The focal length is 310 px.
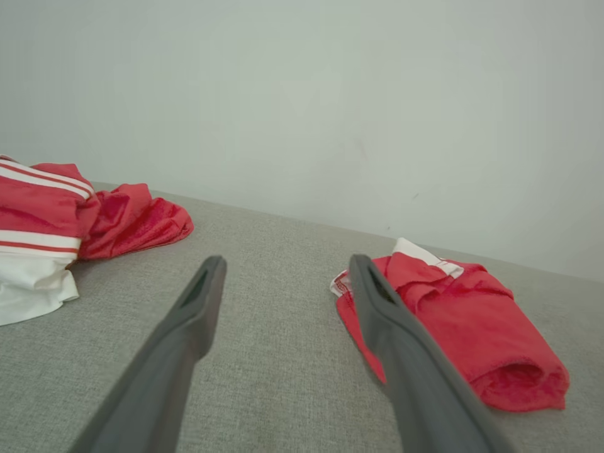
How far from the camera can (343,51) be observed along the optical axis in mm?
565

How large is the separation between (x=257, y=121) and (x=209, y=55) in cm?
14.9

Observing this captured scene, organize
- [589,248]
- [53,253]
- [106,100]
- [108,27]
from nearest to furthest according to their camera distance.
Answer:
[53,253] → [108,27] → [106,100] → [589,248]

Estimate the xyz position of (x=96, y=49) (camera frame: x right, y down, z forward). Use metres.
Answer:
(-0.398, -0.345, 0.560)

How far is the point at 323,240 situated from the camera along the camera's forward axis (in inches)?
15.81

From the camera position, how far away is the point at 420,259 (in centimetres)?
28.0

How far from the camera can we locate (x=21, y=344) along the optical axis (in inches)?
7.51

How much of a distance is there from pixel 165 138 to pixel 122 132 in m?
0.096

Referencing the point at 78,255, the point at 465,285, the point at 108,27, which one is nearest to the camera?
the point at 78,255

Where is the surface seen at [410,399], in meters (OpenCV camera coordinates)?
(0.021, 0.034, 0.064)

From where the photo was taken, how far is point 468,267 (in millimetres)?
302

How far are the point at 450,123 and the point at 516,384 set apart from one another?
527 millimetres

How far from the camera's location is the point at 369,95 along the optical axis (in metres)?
0.599

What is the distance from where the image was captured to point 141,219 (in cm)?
29.8

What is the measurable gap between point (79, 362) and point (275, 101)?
0.539m

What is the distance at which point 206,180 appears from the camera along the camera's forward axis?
680 mm

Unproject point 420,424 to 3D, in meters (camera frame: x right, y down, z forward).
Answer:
(0.022, 0.037, 0.060)

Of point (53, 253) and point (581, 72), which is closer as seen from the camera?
point (53, 253)

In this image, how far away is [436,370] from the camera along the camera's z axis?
0.065 metres

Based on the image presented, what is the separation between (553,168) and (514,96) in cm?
18.4

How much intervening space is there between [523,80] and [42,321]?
785 mm

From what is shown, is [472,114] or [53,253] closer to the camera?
[53,253]

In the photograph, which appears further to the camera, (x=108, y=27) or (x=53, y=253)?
(x=108, y=27)
